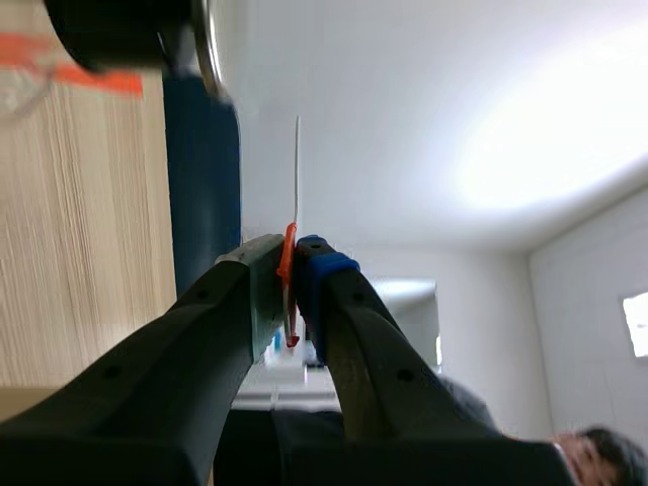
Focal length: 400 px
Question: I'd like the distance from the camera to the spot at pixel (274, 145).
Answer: 168.1 cm from the camera.

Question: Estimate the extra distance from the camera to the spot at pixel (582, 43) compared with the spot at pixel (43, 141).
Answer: Just about 89.8 cm.

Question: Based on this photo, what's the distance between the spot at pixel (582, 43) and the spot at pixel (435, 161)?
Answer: Close to 72.8 cm.

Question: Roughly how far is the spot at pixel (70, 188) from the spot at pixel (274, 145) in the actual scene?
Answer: ~143.8 cm

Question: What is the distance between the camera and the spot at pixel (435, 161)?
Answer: Looks like 179.4 cm.

